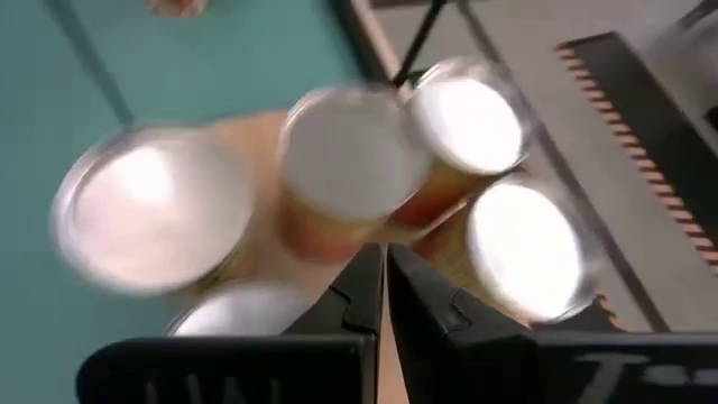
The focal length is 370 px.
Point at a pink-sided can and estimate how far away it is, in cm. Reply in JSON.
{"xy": [469, 117], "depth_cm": 19.4}
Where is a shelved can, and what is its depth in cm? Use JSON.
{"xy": [514, 247], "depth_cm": 17.2}
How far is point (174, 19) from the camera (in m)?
0.344
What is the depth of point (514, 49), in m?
1.715
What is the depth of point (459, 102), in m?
0.195
